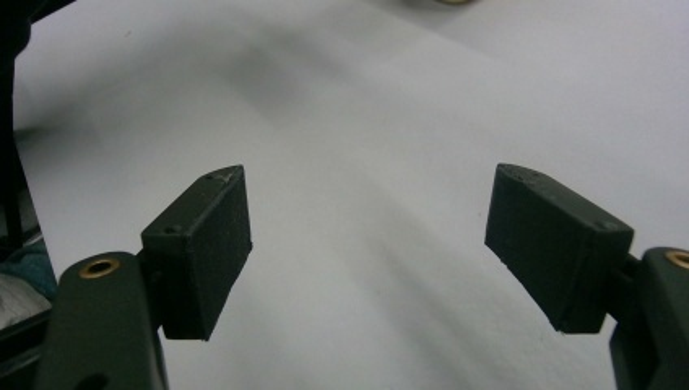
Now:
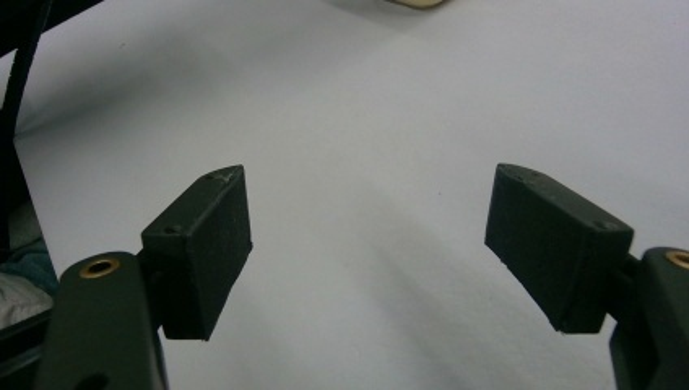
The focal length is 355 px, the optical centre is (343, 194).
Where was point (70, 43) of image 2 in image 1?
[72, 30]
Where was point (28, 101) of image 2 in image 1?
[27, 91]
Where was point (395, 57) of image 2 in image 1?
[424, 58]
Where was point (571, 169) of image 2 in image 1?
[628, 195]
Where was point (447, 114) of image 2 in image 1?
[485, 125]
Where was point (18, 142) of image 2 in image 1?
[18, 140]
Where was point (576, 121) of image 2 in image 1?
[631, 138]
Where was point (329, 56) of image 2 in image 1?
[351, 54]
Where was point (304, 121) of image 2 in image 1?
[326, 126]
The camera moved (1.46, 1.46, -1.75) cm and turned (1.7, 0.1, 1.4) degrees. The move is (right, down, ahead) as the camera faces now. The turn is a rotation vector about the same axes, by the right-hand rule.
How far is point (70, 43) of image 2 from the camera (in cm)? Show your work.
Same point in image 1: (72, 30)
Lens distortion: small
With the camera's turn undone = (72, 30) rotated by (-1.7, -0.1, -1.4) degrees = (71, 49)
Disparity in y = 49 - 43 = 6 px, too small to triangulate
Estimated depth ≈ 41.8 cm
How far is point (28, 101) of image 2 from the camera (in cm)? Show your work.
Same point in image 1: (27, 91)
Lens distortion: small
With the camera's turn undone = (27, 91) rotated by (-1.7, -0.1, -1.4) degrees = (26, 110)
Disparity in y = 110 - 101 = 9 px, too small to triangulate
Estimated depth ≈ 36.0 cm
